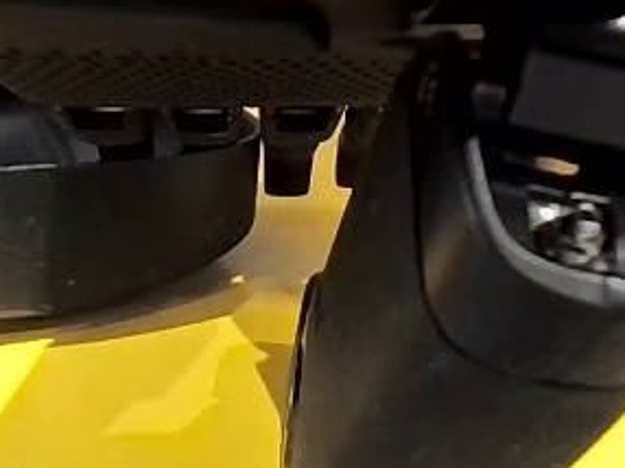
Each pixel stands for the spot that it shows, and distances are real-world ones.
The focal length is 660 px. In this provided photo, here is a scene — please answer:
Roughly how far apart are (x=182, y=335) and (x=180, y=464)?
4.3cm

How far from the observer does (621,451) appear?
0.464 ft

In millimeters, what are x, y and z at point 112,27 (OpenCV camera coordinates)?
(-20, -21, 65)

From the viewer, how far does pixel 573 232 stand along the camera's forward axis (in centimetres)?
5.8

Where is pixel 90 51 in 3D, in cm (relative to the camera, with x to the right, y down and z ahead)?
(-2.5, -2.1, 7.4)

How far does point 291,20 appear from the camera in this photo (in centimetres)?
6.3

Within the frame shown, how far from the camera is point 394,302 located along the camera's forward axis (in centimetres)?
6.5

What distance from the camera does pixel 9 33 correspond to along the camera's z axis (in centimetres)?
6.7

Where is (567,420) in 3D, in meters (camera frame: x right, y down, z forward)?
(0.024, 0.018, 0.065)

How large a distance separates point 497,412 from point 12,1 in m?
0.060

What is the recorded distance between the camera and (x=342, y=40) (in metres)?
0.068

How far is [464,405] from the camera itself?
0.066 meters

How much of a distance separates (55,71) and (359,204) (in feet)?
0.139

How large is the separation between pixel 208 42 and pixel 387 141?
22 millimetres

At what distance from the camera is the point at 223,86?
3.34 inches

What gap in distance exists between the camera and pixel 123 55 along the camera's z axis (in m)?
0.076

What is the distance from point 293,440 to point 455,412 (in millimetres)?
35

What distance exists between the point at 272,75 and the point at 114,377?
9.4 centimetres
